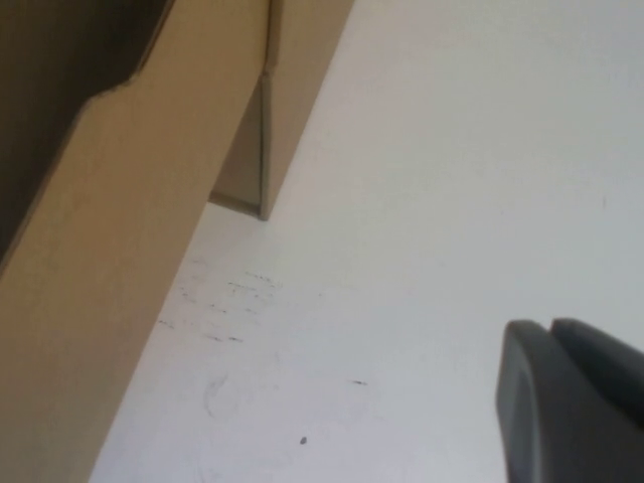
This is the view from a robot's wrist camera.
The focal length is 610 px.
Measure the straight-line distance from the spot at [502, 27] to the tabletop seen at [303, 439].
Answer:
~364 millimeters
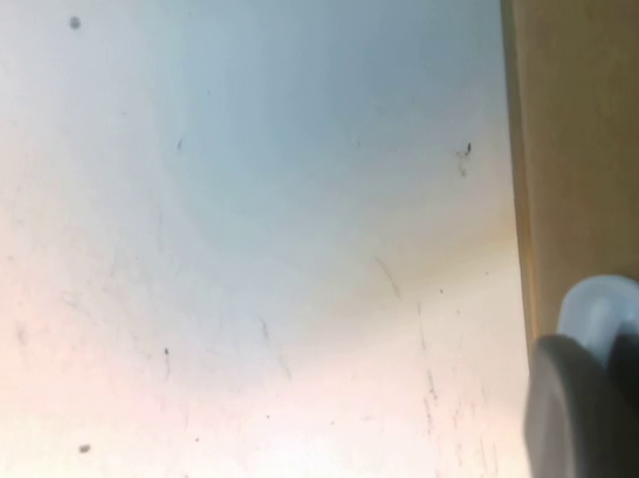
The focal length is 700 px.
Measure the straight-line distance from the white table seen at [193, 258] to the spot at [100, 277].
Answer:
~33 millimeters
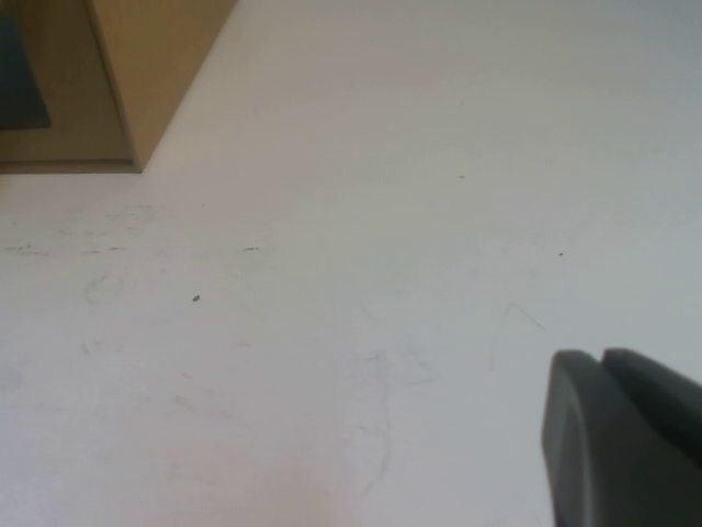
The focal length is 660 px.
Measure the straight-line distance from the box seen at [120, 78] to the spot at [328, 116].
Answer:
~148 millimeters
